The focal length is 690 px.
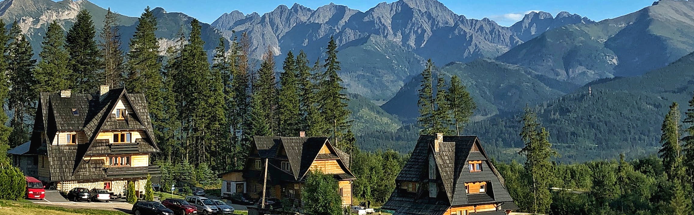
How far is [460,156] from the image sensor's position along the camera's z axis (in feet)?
224

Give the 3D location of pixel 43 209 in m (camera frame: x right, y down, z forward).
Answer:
(-19.98, 6.73, 45.25)

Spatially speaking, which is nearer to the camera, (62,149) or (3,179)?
(3,179)

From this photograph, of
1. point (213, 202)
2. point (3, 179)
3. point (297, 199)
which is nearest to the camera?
point (3, 179)

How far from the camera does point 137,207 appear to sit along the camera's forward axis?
2050 inches

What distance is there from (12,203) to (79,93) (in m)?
31.3

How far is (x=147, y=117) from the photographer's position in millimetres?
73327

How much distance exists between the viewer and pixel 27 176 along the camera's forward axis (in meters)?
69.6

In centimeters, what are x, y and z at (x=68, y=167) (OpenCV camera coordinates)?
(-2747, 594, 6785)

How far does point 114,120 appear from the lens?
230ft

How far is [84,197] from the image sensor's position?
200 feet

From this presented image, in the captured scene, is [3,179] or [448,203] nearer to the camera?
[3,179]

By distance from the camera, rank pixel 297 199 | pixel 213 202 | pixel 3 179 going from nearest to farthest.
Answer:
pixel 3 179, pixel 213 202, pixel 297 199

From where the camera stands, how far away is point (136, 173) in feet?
231

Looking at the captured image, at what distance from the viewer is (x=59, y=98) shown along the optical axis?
234 feet

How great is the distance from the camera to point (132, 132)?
235ft

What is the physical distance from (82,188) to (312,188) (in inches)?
882

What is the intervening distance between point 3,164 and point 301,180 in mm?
32123

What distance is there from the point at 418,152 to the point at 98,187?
1269 inches

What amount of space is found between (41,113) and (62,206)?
2500 cm

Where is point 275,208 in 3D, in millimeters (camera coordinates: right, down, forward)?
(-6547, 9322, 63546)

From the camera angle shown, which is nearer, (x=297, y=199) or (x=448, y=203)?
(x=448, y=203)

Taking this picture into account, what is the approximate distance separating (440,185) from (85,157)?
115 feet
